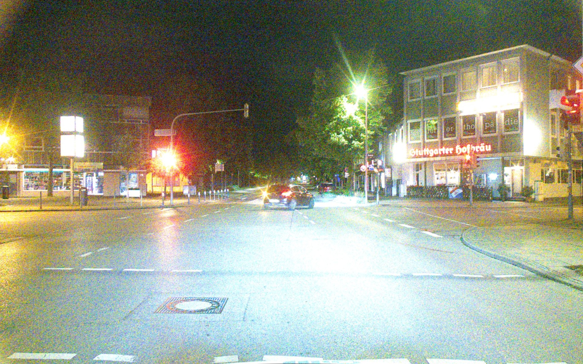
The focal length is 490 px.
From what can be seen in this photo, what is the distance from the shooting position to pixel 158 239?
41.5ft

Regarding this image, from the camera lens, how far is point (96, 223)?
1866cm

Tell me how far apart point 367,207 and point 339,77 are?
14.7 meters

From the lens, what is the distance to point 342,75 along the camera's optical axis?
138 ft

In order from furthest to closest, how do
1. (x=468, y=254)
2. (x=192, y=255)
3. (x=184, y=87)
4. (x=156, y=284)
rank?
1. (x=184, y=87)
2. (x=468, y=254)
3. (x=192, y=255)
4. (x=156, y=284)

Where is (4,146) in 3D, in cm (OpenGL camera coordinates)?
(-1692, 182, -2839)

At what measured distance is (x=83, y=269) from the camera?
8608 mm

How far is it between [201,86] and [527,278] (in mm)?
57182

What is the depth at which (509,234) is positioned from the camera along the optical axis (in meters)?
13.7

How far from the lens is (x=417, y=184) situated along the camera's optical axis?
45.5 metres

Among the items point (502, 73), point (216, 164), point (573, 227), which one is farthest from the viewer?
point (216, 164)

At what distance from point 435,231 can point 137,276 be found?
10.6 metres

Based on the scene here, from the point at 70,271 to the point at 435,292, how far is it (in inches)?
232

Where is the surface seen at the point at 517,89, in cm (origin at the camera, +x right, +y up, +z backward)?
(1525, 590, -3385)

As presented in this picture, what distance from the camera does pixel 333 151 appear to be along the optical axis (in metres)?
40.0

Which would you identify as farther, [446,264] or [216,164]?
[216,164]

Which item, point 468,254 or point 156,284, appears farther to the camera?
point 468,254

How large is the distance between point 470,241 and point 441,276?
4.73m

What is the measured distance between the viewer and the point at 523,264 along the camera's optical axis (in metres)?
9.24

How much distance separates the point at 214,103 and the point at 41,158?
1972 centimetres

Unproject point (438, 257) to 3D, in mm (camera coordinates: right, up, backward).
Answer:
(3021, -1579, -10387)

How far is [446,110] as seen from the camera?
1498 inches

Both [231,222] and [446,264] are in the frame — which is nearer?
[446,264]
